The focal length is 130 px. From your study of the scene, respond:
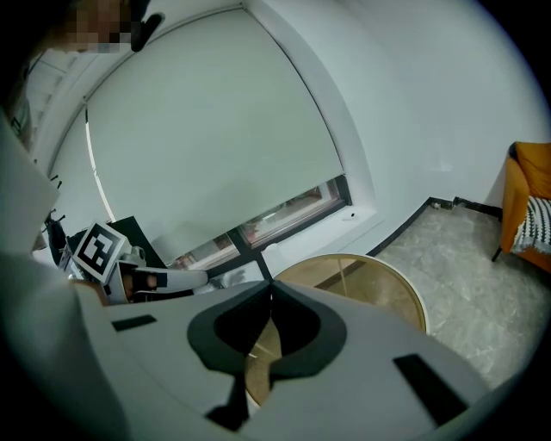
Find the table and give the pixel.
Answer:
(379, 289)

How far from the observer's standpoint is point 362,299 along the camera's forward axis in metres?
0.484

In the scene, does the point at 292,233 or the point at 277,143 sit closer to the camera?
the point at 277,143

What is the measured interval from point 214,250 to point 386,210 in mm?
1371

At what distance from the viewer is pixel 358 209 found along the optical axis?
863 millimetres

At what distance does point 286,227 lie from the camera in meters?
1.030

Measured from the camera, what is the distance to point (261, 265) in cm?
23.6

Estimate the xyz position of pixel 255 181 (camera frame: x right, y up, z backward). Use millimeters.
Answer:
(-116, 222, -751)

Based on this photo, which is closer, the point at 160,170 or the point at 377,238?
the point at 160,170

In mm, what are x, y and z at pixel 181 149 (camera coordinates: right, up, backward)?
(-555, 411, -621)

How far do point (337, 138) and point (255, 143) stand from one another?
0.544 meters

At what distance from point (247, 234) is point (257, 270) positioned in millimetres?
828

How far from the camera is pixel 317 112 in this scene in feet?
2.321

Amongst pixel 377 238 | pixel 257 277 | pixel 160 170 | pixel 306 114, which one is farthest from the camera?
pixel 377 238

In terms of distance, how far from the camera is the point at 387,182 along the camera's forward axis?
700 millimetres

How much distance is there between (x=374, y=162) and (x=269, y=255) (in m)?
0.858

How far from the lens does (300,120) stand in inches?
27.77

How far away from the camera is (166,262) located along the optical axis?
76.1 centimetres
